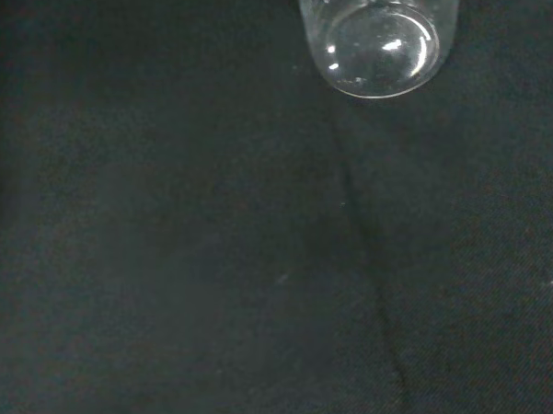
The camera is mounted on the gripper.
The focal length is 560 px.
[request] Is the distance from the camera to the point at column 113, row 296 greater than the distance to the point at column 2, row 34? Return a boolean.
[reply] False
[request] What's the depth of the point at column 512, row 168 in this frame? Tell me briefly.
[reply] Approximately 7.0 in.
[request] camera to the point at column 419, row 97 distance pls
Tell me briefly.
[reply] Looks like 7.7 in.
